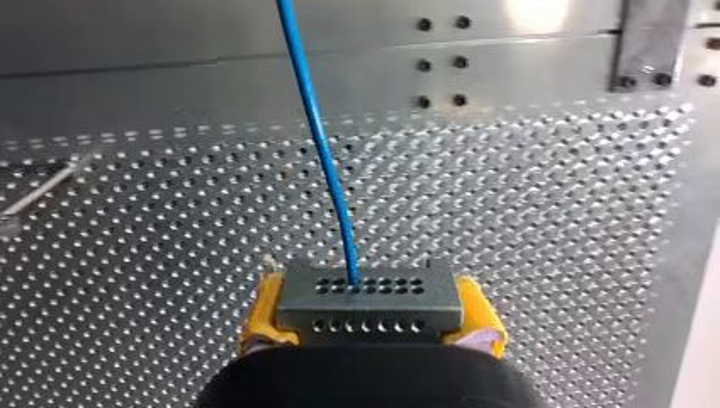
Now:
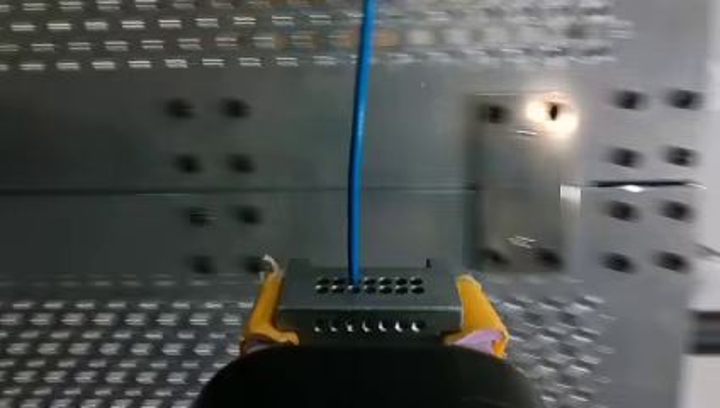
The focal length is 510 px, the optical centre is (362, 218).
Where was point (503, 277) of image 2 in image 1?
[630, 96]
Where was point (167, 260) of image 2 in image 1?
[397, 96]
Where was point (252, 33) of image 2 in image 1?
out of view
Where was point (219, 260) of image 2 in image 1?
[434, 95]
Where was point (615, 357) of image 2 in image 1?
[694, 149]
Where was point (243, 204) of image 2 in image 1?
[456, 51]
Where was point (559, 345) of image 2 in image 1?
[657, 142]
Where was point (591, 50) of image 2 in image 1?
out of view
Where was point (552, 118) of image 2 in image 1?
out of view
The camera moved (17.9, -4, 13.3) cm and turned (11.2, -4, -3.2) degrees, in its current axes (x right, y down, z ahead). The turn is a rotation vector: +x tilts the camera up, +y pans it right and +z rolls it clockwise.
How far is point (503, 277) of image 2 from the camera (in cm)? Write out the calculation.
In image 1: (630, 96)
Lens distortion: small
Corrected for the turn = (630, 96) rotated by (-11.2, 4, 3.2) degrees = (674, 211)
Shift in x = 674 - 503 = 171 px
Pixels from centre = 674 - 362 = 312 px
Depth = (focal length · move right - pixels from centre · move ahead) / shift = (510 · 17.9 - 312 · 13.3) / 171 = (9129 - 4149.6) / 171 = 4979.4 / 171 = 29.1 cm
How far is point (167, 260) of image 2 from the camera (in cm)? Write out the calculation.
In image 1: (397, 96)
Lens distortion: small
Corrected for the turn = (397, 96) rotated by (-11.2, 4, 3.2) degrees = (436, 200)
Shift in x = 436 - 167 = 269 px
Pixels from centre = 436 - 362 = 74 px
Depth = (focal length · move right - pixels from centre · move ahead) / shift = (510 · 17.9 - 74 · 13.3) / 269 = (9129 - 984.2) / 269 = 8144.8 / 269 = 30.3 cm
